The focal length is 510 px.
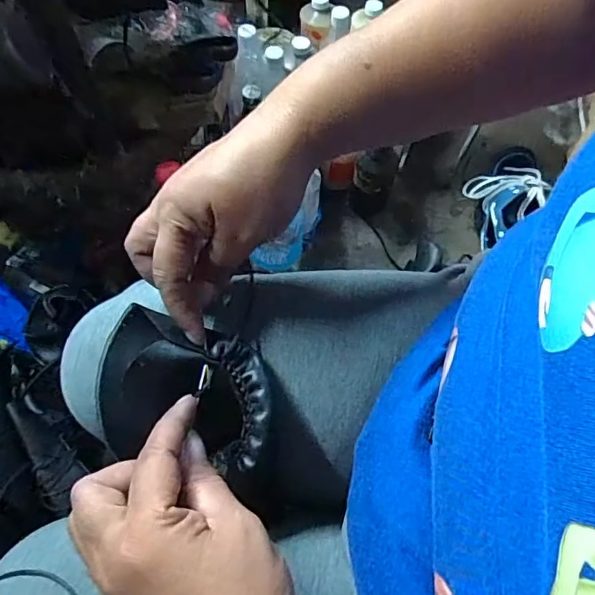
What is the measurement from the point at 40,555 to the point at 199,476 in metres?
0.12

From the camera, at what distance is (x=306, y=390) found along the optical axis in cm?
30.9

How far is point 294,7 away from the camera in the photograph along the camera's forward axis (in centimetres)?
109.0

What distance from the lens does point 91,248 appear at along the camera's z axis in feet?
2.56

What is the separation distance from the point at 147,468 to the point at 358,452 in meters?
0.11

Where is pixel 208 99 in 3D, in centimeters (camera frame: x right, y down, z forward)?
(-9.4, -21.0, 54.0)

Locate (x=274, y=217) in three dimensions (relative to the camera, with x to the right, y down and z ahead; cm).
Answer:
(-1.2, -4.3, 27.6)

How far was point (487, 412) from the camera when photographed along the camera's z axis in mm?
190

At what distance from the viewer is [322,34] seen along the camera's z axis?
924 mm

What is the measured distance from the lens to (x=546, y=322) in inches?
6.35

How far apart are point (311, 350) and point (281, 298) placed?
0.04 m

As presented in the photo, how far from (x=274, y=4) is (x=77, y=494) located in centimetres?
111.3

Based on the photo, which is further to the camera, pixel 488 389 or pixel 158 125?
pixel 158 125

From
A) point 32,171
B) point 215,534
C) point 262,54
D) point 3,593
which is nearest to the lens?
point 215,534

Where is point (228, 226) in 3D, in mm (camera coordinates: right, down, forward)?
(-36, -37, 266)

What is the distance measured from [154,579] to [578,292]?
18.9 centimetres

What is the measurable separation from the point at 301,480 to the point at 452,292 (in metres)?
0.16

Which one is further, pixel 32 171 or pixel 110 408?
pixel 32 171

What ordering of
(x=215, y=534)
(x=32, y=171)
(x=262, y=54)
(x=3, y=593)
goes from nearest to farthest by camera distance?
1. (x=215, y=534)
2. (x=3, y=593)
3. (x=32, y=171)
4. (x=262, y=54)

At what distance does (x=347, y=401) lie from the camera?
0.31m

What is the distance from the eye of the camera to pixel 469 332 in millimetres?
220

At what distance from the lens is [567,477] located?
0.459ft

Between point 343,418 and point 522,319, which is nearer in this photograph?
point 522,319
